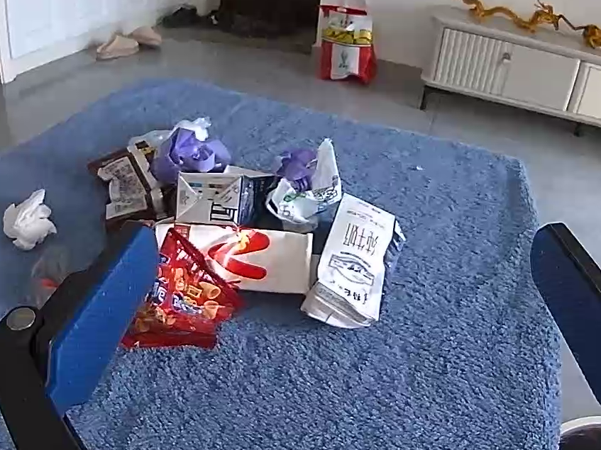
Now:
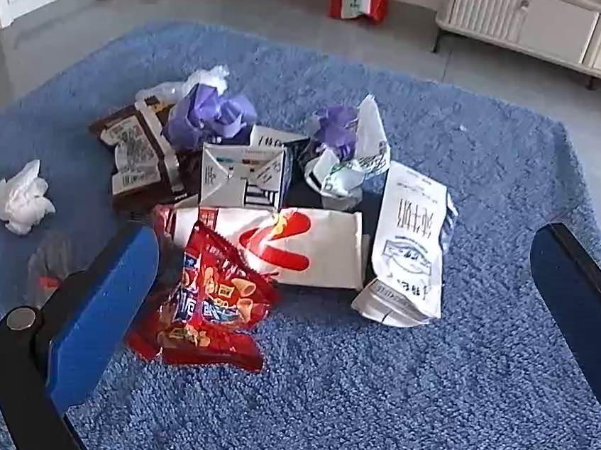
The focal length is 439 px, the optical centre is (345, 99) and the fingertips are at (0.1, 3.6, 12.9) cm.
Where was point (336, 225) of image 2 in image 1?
[291, 243]
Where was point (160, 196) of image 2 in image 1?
[146, 222]
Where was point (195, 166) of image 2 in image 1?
[174, 195]
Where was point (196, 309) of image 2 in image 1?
[166, 297]
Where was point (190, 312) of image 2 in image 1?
[161, 298]
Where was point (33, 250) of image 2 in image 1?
[36, 261]
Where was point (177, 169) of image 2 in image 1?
[161, 200]
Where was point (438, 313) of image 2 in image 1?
[377, 316]
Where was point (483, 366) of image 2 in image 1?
[421, 365]
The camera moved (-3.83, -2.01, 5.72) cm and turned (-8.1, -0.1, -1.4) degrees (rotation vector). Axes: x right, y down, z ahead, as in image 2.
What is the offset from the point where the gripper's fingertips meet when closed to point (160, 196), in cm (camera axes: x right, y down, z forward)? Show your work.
Same point in image 1: (146, 222)
Lens distortion: too large to triangulate
Estimated depth ~ 30.9 cm
Right of the camera ~ -14.2 cm
Down from the camera ~ 7.5 cm
From the fingertips = (right, down, depth) - fingertips = (-14.2, 7.5, 30.9) - (0.1, 3.6, 12.9) = (-14.3, 3.9, 18.0) cm
Between the fingers? no
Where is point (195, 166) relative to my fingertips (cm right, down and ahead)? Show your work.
Same point in image 1: (174, 195)
Lens distortion: too large to triangulate
Estimated depth ~ 33.0 cm
Right of the camera ~ -11.8 cm
Down from the camera ~ 5.4 cm
From the fingertips = (right, down, depth) - fingertips = (-11.8, 5.4, 33.0) - (0.1, 3.6, 12.9) = (-11.9, 1.8, 20.1) cm
Between the fingers? no
